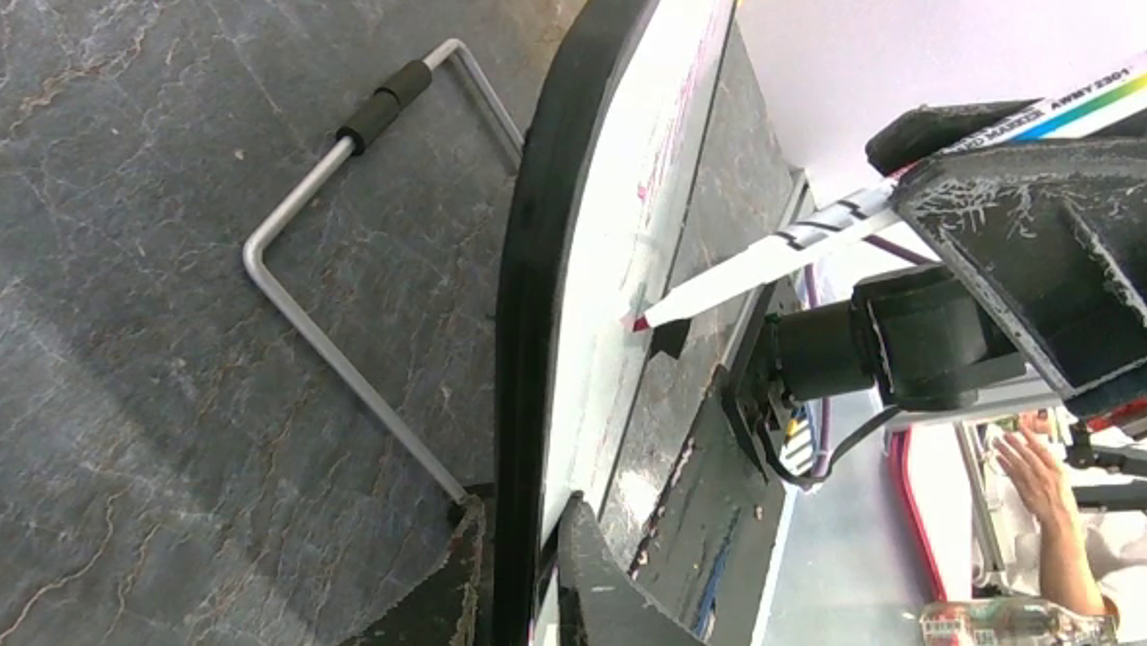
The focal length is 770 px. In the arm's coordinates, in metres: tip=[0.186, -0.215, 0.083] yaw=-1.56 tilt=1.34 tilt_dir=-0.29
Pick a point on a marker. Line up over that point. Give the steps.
Marker: pixel (1116, 94)
Where the gripper would land: (283, 563)
Error right in the picture ≈ 0.056 m
Error up in the picture ≈ 0.081 m
Picture right, in the arm's axes = (cos(yaw), sin(yaw)) = (cos(-1.56), sin(-1.56)) = (0.011, -1.000)
Picture up, in the arm's axes = (-sin(yaw), cos(yaw)) = (1.000, 0.011)
Move = error right × picture right + error up × picture up = 0.056 × (0.011, -1.000) + 0.081 × (1.000, 0.011) = (0.082, -0.055) m
Goal = tip + move = (0.186, -0.215) + (0.082, -0.055) = (0.268, -0.270) m
Distance to move = √(0.082² + (-0.055)²) = 0.099 m
Lined up to begin with (within 0.02 m)? 0.099 ≥ 0.02, so no
